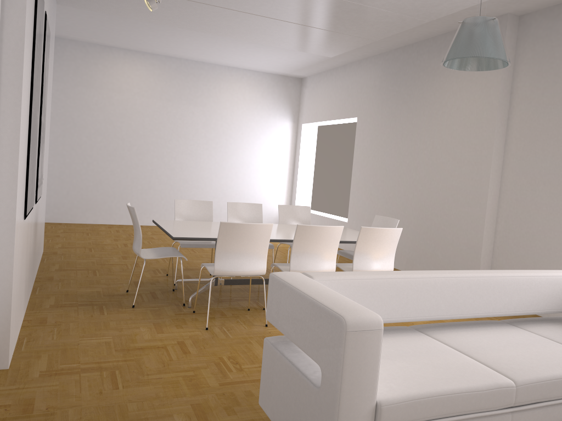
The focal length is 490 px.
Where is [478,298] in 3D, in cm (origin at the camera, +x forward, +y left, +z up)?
(295, -119, -59)

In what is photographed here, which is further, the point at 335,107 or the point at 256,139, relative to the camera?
the point at 256,139

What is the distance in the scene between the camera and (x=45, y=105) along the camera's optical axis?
16.2 feet

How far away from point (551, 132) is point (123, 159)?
755 centimetres

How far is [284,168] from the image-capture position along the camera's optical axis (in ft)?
36.7

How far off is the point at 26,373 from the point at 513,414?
9.09ft

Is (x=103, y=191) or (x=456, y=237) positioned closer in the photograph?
(x=456, y=237)

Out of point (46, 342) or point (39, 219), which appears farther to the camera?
point (39, 219)

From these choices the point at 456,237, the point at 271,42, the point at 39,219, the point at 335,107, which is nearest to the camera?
the point at 39,219

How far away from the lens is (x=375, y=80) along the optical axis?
8392mm

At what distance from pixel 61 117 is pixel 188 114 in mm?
2443

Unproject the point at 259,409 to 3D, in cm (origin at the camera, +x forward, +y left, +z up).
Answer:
(282, 12, -121)

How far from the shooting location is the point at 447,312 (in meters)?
2.85

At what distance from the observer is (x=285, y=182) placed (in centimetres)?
1122

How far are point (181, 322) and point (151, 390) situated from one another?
1.29 m

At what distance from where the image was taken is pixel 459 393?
210cm

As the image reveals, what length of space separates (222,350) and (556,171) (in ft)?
13.6

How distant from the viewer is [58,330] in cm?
380

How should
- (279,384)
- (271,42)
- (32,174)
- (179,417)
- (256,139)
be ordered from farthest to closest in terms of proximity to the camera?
(256,139), (271,42), (32,174), (179,417), (279,384)

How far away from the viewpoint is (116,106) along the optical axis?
379 inches

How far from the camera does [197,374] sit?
10.5 feet

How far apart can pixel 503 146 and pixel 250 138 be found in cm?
591

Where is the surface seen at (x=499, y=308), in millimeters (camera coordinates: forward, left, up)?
(3011, -1353, -673)
